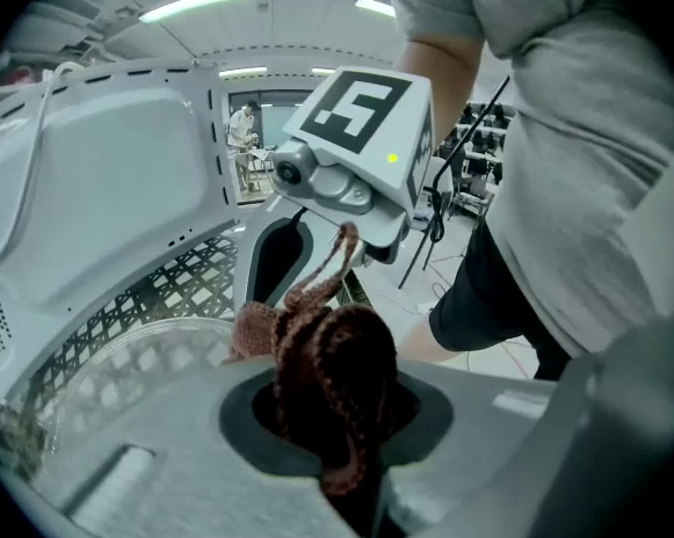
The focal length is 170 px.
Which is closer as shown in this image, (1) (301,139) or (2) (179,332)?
(1) (301,139)

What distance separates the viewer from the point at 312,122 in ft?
0.278

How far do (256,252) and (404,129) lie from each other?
11.8cm

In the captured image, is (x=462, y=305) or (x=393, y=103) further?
(x=462, y=305)

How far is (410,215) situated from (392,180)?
4.3 centimetres

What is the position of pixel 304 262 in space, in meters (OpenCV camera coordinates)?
(-0.020, -0.004, 0.108)

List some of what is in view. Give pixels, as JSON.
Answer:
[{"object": "dark red knitted cloth", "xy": [324, 370]}]

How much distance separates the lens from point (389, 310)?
102.9cm

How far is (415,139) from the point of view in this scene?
0.064 metres

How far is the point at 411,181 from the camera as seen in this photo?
79 millimetres

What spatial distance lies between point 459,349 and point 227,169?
23.48 inches

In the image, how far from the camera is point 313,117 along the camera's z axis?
3.32 inches

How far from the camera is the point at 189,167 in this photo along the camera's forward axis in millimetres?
138

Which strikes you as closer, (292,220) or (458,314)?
(292,220)

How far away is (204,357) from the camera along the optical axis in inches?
5.17

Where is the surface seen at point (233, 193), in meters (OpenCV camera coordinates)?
(-0.158, -0.116, 0.230)

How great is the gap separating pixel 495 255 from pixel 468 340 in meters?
0.206

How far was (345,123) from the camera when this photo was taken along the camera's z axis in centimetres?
7.6
